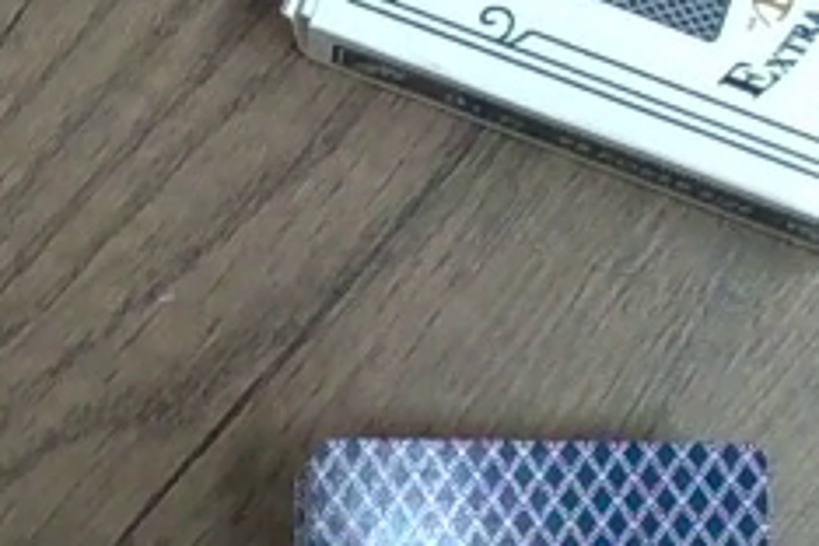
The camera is 200 mm above the table.
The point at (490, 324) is 0 mm above the table.
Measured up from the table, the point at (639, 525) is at 16 mm.
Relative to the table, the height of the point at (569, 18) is 20 mm.
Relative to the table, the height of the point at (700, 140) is 19 mm.
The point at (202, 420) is 0 mm above the table.
